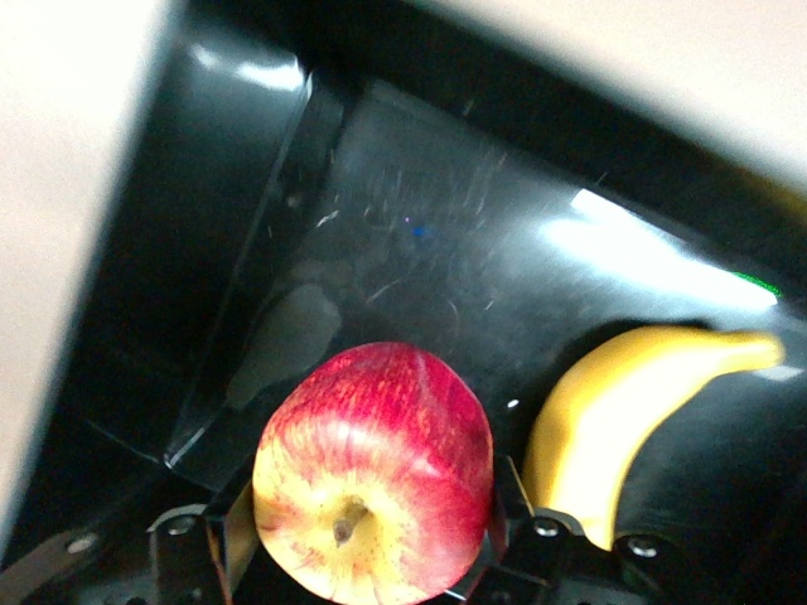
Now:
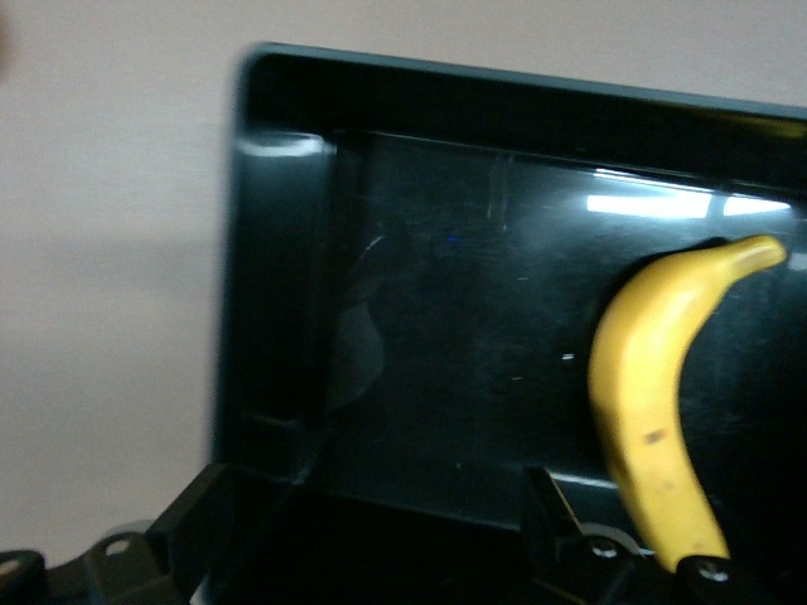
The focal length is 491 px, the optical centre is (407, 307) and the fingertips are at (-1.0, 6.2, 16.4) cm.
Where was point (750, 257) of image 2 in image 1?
[745, 354]
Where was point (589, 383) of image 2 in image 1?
[531, 441]
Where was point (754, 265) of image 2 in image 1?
[745, 363]
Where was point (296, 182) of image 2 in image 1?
[252, 112]
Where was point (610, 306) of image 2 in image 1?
[580, 364]
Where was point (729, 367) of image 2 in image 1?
[674, 458]
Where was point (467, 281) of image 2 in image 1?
[427, 290]
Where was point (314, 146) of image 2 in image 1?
[287, 77]
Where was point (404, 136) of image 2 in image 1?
[401, 98]
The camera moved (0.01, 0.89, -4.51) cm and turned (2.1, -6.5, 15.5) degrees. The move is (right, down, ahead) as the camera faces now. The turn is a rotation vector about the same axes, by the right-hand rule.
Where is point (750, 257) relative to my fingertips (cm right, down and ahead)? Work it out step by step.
In image 1: (745, 354)
Lens distortion: small
With the camera's turn undone = (745, 354) rotated by (-2.1, 6.5, -15.5) degrees = (837, 268)
Shift in x = 837 − 750 = 87 px
Pixels from centre = 837 − 407 = 430 px
Depth = (focal length × move right − pixels from centre × move ahead) ÷ shift = (491 × 0.01 − 430 × (-4.51)) ÷ 87 = (4.91 − (-1939.3)) ÷ 87 = 1944.21 ÷ 87 = 22.3 cm
Right of the camera ≈ 15.8 cm
Down from the camera ≈ -2.3 cm
Offset = (right, down, depth) − fingertips = (15.8, -2.3, 22.3) − (-1.0, 6.2, 16.4) = (16.8, -8.5, 5.9) cm
Between the fingers? no
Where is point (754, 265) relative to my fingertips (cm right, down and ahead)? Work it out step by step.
In image 1: (745, 363)
Lens distortion: small
With the camera's turn undone = (745, 363) rotated by (-2.1, 6.5, -15.5) degrees = (840, 278)
Shift in x = 840 − 754 = 86 px
Pixels from centre = 840 − 407 = 433 px
Depth = (focal length × move right − pixels from centre × move ahead) ÷ shift = (491 × 0.01 − 433 × (-4.51)) ÷ 86 = (4.91 − (-1952.83)) ÷ 86 = 1957.74 ÷ 86 = 22.8 cm
Right of the camera ≈ 16.4 cm
Down from the camera ≈ -2.0 cm
Offset = (right, down, depth) − fingertips = (16.4, -2.0, 22.8) − (-1.0, 6.2, 16.4) = (17.4, -8.2, 6.4) cm
Between the fingers? no
